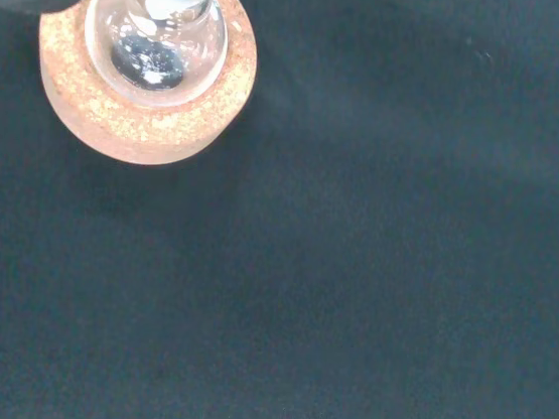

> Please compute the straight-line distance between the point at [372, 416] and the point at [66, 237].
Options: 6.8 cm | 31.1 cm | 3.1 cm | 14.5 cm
14.5 cm
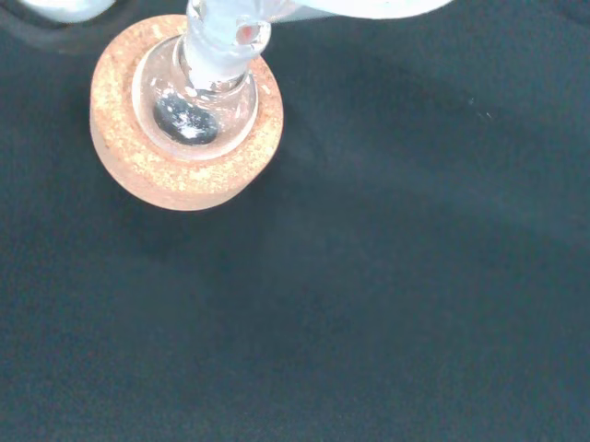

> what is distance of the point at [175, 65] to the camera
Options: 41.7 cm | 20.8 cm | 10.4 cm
20.8 cm
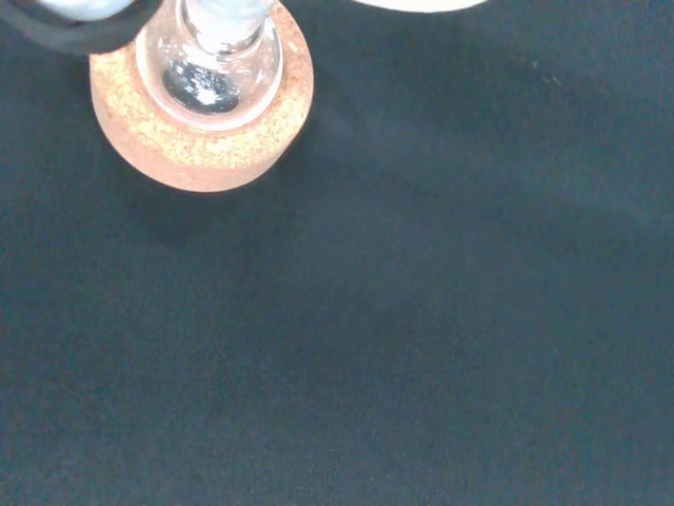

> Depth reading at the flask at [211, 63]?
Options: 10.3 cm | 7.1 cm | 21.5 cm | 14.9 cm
21.5 cm
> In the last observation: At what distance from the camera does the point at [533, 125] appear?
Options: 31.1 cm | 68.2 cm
31.1 cm
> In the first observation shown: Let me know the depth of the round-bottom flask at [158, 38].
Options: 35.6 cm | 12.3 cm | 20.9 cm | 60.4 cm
20.9 cm
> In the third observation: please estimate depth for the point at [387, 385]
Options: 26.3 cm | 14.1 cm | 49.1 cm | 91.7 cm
26.3 cm
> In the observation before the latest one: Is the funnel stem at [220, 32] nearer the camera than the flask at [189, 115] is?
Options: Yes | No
Yes
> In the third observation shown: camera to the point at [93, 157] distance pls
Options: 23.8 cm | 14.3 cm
23.8 cm
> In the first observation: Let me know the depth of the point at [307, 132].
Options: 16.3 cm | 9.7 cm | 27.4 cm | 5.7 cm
27.4 cm
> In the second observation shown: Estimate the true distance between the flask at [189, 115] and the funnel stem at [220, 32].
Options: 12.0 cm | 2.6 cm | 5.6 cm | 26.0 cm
5.6 cm
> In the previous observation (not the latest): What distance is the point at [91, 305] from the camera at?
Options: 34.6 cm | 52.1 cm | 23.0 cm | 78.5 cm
23.0 cm
